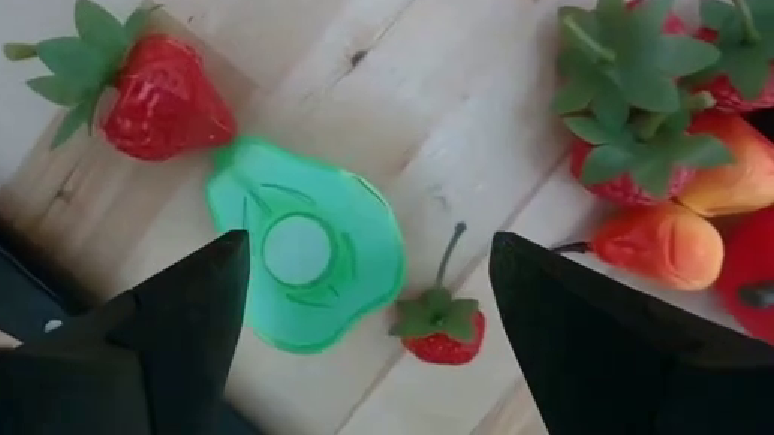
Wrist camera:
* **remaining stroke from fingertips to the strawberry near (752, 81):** 4.6 centimeters
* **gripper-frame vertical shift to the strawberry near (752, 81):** up: 3.0 centimeters
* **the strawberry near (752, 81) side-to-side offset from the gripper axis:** right: 11.4 centimeters
